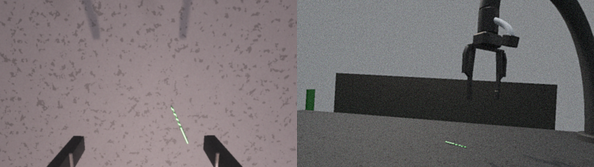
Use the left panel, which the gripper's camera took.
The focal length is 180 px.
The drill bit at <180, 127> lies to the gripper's right.
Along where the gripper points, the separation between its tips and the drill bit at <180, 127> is 11.6 cm.
